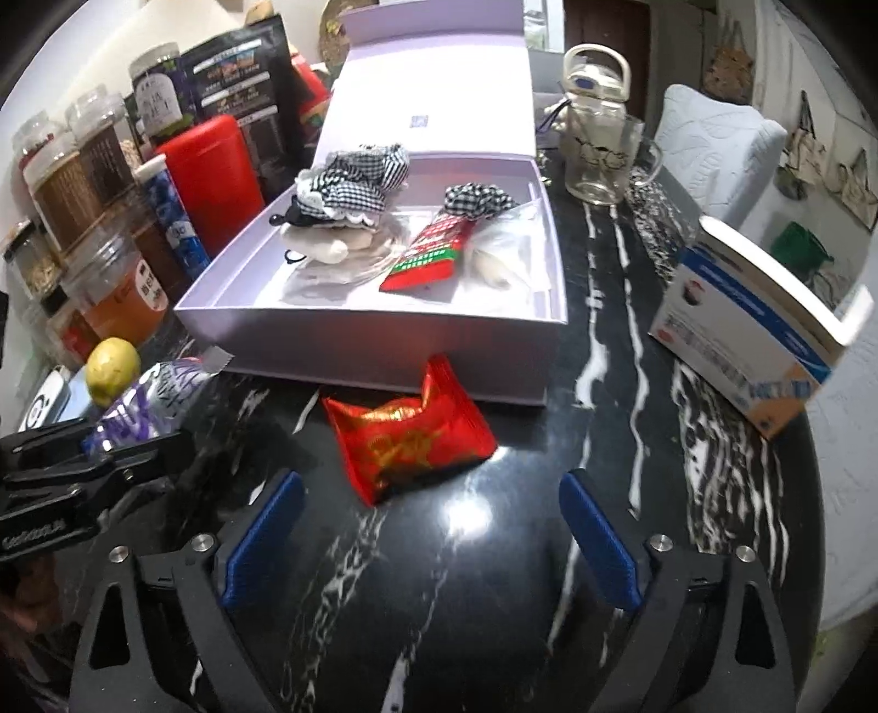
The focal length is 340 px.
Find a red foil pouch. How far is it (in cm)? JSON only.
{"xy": [409, 433], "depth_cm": 13.2}
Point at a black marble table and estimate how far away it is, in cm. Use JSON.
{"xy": [603, 395], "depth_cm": 17.0}
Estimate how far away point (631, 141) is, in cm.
23.9
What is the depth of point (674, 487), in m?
0.132
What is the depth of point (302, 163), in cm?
34.5
